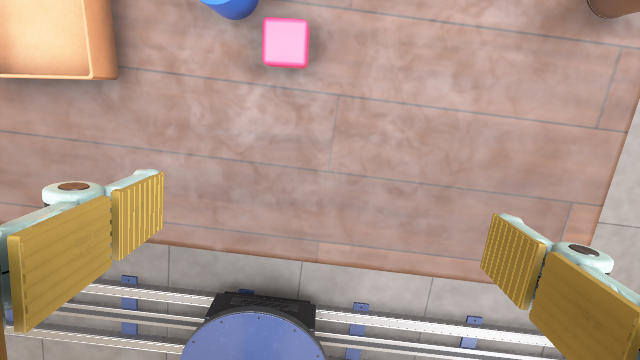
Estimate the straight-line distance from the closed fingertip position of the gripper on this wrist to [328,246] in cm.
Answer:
31.8

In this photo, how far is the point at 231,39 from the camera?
44.3 cm

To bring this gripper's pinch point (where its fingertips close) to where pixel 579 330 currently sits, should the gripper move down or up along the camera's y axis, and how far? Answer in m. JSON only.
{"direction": "down", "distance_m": 0.031}

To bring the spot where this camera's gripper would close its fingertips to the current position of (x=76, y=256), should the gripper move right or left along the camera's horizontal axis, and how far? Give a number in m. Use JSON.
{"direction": "left", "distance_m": 0.091}

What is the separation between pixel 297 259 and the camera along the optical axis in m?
0.517

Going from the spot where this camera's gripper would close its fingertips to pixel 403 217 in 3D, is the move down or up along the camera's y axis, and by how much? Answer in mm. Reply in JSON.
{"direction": "down", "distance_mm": 29}

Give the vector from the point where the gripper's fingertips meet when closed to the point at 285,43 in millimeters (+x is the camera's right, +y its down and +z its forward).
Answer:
(-41, -170, 197)

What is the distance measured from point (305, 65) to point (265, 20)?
6.3cm

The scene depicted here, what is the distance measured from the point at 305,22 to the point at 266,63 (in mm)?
61

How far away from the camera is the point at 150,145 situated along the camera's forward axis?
476mm

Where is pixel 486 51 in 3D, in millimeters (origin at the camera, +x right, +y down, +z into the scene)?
(203, -157, 443)

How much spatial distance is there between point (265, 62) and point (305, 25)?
59mm

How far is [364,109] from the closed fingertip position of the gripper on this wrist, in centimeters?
29.0

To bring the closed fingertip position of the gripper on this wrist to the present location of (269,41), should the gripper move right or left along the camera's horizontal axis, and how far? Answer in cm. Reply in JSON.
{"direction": "left", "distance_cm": 5.8}

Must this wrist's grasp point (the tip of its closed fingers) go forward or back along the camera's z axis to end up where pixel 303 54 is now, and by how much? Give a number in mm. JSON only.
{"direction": "forward", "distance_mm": 200}

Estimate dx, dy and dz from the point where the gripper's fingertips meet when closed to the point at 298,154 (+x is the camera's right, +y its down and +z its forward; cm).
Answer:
(-3.2, -5.5, 27.8)

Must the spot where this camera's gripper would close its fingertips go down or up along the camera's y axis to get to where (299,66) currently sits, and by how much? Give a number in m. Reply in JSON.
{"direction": "up", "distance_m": 0.148}

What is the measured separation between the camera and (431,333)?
1442 millimetres

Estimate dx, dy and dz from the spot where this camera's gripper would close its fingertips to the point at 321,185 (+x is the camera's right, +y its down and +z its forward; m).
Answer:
(-0.001, -0.014, 0.288)

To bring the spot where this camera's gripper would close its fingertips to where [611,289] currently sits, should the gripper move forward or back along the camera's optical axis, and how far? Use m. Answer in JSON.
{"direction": "back", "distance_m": 0.078}
